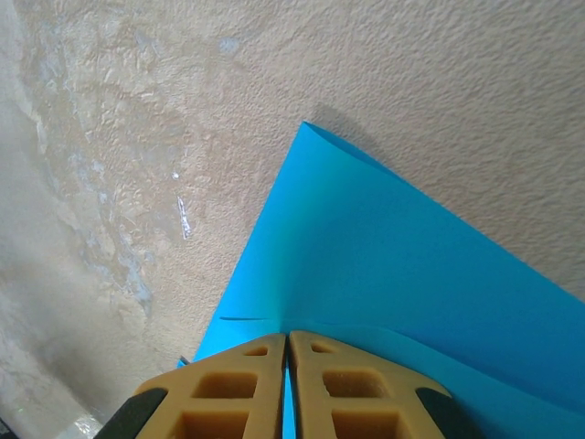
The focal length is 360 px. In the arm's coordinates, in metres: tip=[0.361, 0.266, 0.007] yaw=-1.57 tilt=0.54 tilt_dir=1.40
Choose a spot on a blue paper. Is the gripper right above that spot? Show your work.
Blue paper: pixel (384, 265)
Where the gripper would land: (293, 347)
Gap right in the image ≈ 0.022 m
Gap up in the image ≈ 0.032 m
Image right, in the arm's axes = (cos(yaw), sin(yaw)) = (cos(-1.57), sin(-1.57)) = (0.001, -1.000)
Image up, in the arm's axes = (-sin(yaw), cos(yaw)) = (1.000, 0.001)
Move = gap right × image right + gap up × image up = 0.022 × (0.001, -1.000) + 0.032 × (1.000, 0.001) = (0.032, -0.022) m
Goal = tip + move = (0.361, 0.266) + (0.032, -0.022) = (0.393, 0.244) m
Distance to move = √(0.032² + (-0.022)²) = 0.039 m
Lined up (within 0.02 m)? 0.039 ≥ 0.02, so no
